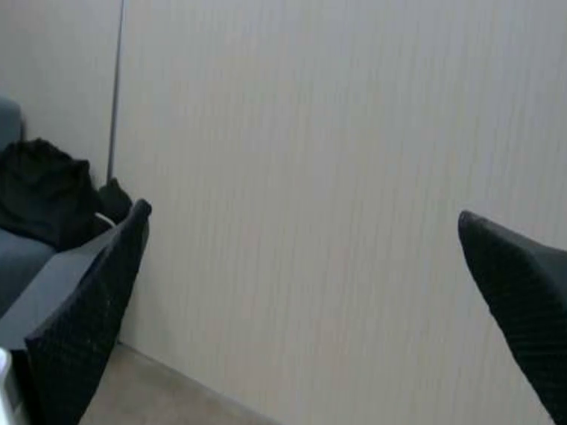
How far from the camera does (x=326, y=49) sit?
87.2 cm

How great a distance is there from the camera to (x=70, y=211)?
3.346 ft

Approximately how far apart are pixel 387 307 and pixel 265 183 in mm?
375

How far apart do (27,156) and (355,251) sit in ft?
3.421

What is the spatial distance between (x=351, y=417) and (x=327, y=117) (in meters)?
0.543

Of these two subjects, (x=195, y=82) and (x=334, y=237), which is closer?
(x=334, y=237)

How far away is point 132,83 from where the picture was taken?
1118 millimetres

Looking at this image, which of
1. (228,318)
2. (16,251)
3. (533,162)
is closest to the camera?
(533,162)

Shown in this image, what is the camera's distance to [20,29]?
4.320ft

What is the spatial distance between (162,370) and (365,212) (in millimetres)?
694

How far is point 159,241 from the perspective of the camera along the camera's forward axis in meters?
1.089

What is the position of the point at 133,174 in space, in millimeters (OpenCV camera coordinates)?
(-464, -88, 1125)

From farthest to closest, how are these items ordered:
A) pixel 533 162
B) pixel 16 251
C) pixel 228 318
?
pixel 228 318
pixel 16 251
pixel 533 162

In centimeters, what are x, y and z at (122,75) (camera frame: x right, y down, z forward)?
(-50.1, -32.0, 113.4)

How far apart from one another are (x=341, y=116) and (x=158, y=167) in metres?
0.561

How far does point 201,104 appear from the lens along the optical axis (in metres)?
1.017

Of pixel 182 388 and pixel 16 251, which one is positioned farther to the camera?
pixel 182 388

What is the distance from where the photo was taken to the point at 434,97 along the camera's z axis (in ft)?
2.560

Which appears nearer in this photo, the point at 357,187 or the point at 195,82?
the point at 357,187

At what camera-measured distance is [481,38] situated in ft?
2.439

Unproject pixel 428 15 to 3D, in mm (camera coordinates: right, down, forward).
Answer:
(307, -314, 783)

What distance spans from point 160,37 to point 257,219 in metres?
0.507

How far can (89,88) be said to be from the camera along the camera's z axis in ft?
3.881
